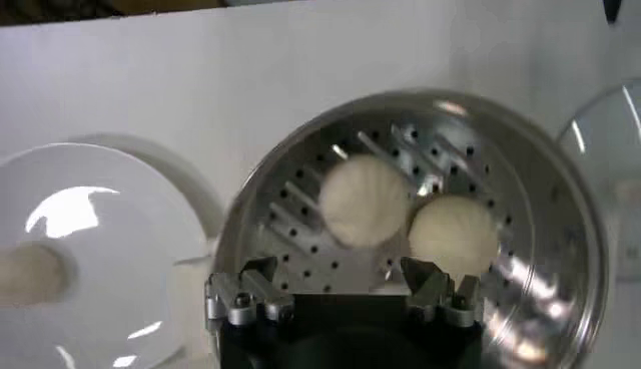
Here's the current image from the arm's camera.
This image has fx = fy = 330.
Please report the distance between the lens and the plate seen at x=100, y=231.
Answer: Around 43.1 cm
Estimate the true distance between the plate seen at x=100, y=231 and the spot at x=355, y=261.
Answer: Around 34.8 cm
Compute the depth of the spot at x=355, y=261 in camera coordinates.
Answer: Around 30.9 cm
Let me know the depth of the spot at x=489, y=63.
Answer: Around 43.0 cm
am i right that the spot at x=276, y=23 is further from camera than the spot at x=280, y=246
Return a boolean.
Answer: True
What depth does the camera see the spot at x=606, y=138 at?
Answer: Around 45.4 cm
